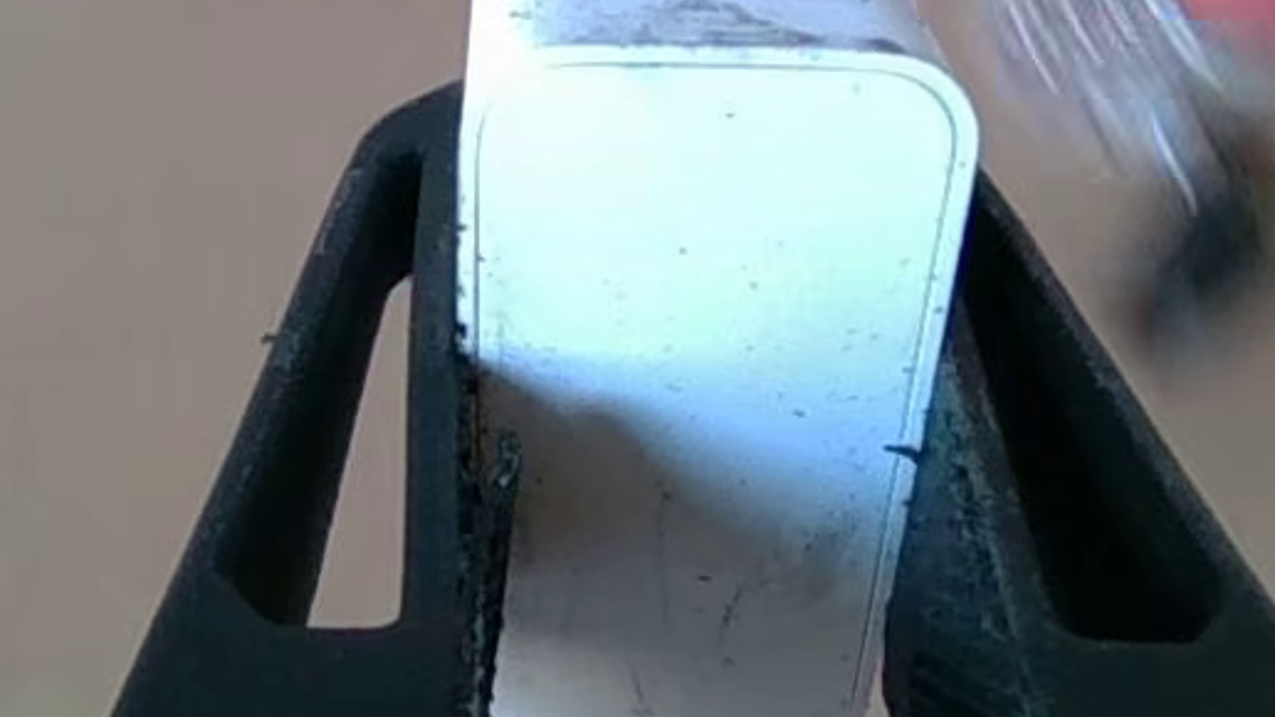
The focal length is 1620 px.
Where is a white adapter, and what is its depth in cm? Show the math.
Location: (712, 156)
Edges: (460, 280), (949, 291)
Apparent size = √((949 - 460)² + (291 - 280)²) = 489 px
True size ≈ 3.0 cm
Distance = focal length × true size / apparent size = 1620 × 3.0 / 489 = 9.9 cm
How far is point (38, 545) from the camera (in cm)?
29.9
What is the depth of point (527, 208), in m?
0.095
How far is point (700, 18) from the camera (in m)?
0.094
